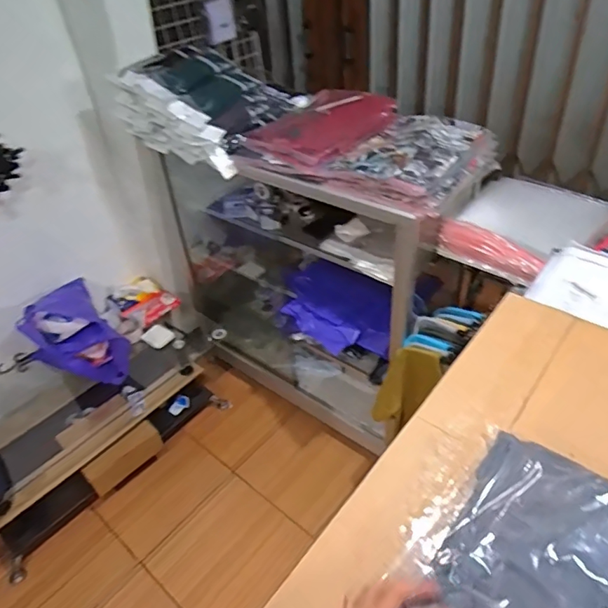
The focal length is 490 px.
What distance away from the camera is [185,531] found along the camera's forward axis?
1.658 m

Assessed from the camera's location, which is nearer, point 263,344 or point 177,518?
point 177,518

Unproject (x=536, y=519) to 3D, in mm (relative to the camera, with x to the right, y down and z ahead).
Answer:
(275, 254, 576)

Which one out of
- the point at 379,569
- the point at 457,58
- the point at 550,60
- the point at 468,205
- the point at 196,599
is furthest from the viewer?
the point at 457,58

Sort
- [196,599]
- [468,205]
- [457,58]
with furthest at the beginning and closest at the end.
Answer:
[457,58] > [196,599] > [468,205]

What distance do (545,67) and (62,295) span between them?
6.524 feet

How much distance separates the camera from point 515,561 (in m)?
0.550

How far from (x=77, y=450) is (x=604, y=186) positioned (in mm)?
2172

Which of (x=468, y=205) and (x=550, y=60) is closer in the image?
(x=468, y=205)

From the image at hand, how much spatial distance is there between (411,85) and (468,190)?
50.72 inches

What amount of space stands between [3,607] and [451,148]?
1.815m

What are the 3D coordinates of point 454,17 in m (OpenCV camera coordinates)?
(0.651, -1.239, 2.066)

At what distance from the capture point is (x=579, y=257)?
3.228 feet

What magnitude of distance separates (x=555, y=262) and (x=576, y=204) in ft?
1.395

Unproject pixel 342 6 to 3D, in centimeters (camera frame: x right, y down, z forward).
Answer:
(18.6, -142.2, 230.0)

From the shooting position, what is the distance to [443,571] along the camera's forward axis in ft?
1.782

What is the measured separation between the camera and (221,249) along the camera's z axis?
2200 mm

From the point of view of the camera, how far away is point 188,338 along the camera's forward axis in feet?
7.593

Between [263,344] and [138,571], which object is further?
[263,344]

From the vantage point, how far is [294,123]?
51.05 inches

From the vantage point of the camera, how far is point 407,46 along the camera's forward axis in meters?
2.236

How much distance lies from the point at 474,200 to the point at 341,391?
0.863 metres

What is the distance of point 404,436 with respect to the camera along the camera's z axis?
2.362ft
